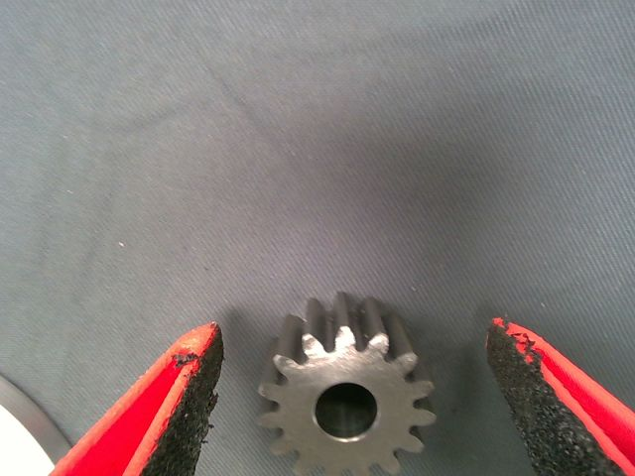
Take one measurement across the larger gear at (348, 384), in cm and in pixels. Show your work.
True span ≈ 4.0 cm
Edge pixels: (259, 387), (430, 382)
Apparent span = √((430 − 259)² + (387 − 382)²) = 171 px
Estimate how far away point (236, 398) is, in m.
0.118
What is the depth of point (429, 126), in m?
0.101
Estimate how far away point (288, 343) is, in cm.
9.5
